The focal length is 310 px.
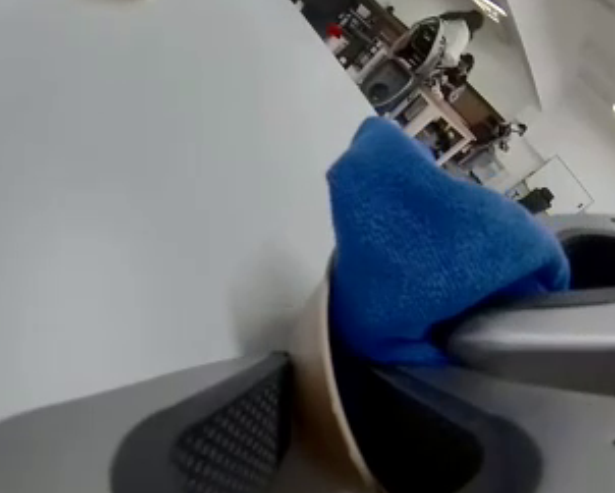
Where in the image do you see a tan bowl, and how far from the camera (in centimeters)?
[324,390], 9.8 centimeters

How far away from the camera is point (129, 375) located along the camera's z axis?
8.4 centimetres

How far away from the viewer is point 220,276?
12.4 centimetres

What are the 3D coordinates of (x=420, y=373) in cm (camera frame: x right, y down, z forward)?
(3.6, 4.1, 9.3)

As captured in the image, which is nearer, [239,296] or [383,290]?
[383,290]

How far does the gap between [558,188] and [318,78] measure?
627.0cm

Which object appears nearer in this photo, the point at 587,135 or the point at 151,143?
the point at 151,143

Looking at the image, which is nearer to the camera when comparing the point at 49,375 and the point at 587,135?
the point at 49,375

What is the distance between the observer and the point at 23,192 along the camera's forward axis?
8.4cm

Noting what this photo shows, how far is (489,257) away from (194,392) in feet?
0.28

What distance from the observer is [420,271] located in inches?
3.11

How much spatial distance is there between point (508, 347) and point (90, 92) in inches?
7.98

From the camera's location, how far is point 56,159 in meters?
0.10

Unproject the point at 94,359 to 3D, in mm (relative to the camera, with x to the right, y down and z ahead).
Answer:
(-62, 35, 79)

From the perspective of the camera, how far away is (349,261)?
0.317ft

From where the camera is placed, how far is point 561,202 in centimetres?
464.2

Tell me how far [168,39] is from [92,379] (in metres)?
0.23

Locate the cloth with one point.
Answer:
(426, 237)

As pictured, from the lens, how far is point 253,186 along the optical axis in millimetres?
165
